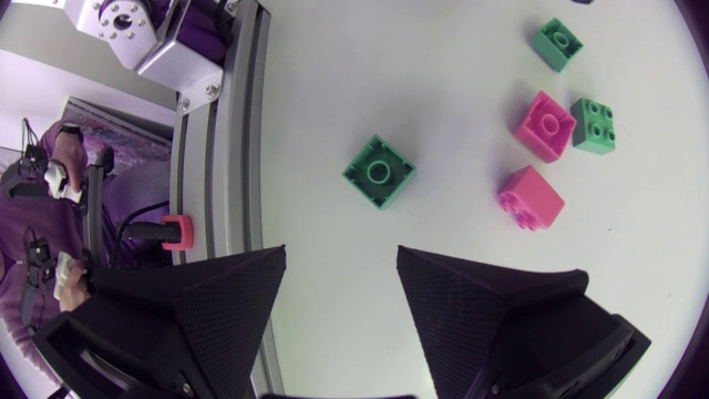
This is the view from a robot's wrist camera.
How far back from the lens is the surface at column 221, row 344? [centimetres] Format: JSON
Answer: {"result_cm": 6.2}
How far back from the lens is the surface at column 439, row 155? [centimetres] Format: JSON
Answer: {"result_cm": 15.3}
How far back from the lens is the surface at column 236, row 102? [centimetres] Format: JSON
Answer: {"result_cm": 17.1}
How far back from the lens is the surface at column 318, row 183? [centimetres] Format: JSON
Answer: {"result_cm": 17.8}
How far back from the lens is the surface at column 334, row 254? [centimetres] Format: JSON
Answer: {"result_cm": 16.9}
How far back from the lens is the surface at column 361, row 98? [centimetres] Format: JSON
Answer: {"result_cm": 17.4}
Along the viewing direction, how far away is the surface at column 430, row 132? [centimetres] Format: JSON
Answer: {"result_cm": 15.6}
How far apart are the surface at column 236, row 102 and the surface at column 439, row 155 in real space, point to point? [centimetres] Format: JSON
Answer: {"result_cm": 15.0}
